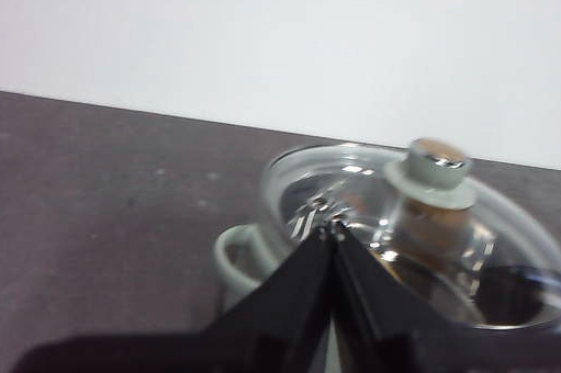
> Determine the lateral and vertical displacement of the end effector required to align it with the lid at pixel (416, 240) in the gripper frame. Use millimetres. Use a full sentence.
To face the lid at pixel (416, 240) head-on, the hand should translate 66 mm right and 139 mm down.
> What distance separates the lid at pixel (416, 240) from the camera? Use millimetres. Use a full sentence.
The z-distance from the camera to the lid at pixel (416, 240) is 386 mm.
